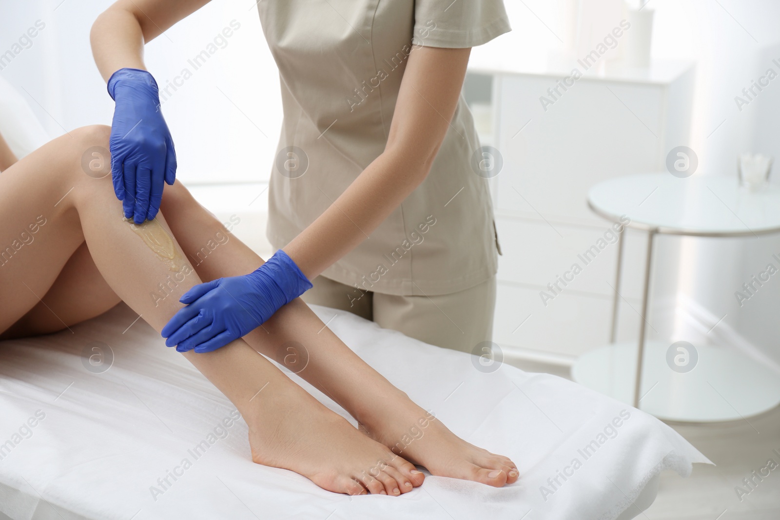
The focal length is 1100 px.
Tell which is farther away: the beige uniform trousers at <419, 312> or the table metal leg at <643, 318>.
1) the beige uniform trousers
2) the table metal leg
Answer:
2)
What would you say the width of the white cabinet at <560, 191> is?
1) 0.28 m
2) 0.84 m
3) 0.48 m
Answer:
3)
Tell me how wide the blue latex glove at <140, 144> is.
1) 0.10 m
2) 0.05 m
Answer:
1)
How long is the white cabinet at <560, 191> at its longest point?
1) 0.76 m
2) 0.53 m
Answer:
1)
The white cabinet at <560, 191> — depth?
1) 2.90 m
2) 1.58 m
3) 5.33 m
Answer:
1)
